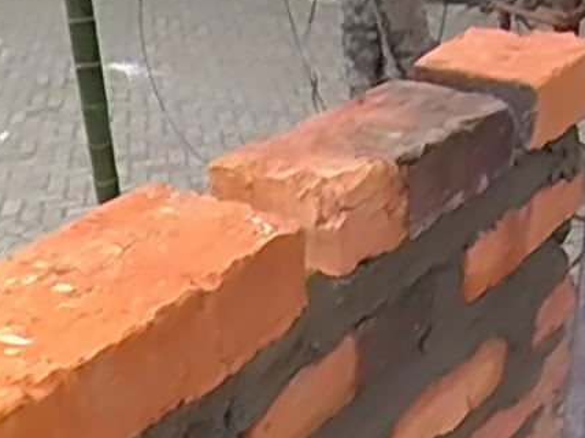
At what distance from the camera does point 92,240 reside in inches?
15.06

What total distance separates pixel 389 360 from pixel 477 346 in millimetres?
96

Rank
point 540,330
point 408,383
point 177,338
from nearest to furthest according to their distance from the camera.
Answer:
1. point 177,338
2. point 408,383
3. point 540,330

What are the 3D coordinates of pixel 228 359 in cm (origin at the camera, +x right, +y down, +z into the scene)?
(-2.4, 5.3, 36.9)

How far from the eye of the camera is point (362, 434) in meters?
0.47

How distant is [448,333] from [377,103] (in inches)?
5.00

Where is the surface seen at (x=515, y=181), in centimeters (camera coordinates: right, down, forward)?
(12.3, -2.1, 54.4)

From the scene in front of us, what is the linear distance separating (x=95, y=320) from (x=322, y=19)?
172.2cm

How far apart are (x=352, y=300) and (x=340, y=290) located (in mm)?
11

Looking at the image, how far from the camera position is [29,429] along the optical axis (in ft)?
0.96

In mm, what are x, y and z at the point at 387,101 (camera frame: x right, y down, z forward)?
(50, -61, 522)

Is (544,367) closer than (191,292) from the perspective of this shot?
No

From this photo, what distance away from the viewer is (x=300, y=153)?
1.509 ft

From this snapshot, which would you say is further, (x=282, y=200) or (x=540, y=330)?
(x=540, y=330)

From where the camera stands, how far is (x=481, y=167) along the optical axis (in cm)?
49.8

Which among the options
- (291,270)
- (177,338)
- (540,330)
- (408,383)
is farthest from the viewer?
(540,330)

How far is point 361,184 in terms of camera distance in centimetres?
42.0

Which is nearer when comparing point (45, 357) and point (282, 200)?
point (45, 357)

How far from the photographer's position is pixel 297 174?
1.414 ft

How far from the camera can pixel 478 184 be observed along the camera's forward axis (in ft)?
1.64

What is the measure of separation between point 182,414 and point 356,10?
141.4cm

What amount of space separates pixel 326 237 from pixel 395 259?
0.05 meters

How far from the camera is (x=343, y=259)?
42.4cm
